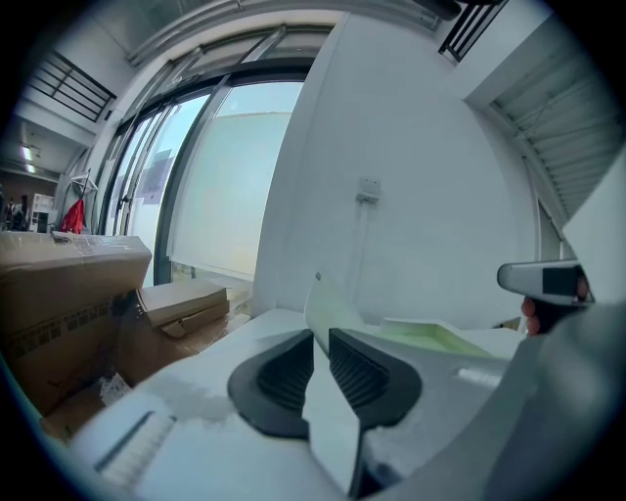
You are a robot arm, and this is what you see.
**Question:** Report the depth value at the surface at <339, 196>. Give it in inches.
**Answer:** It's roughly 21.2 in from the lens.

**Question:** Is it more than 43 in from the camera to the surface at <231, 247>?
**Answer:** no

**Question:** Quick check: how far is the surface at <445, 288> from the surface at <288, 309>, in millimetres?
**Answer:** Approximately 701 mm.

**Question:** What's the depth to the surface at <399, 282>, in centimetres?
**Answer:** Around 54.3 cm.

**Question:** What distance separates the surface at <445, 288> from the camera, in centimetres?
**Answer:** That's 54.2 cm.

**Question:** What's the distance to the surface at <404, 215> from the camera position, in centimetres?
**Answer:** Maybe 54.0 cm.

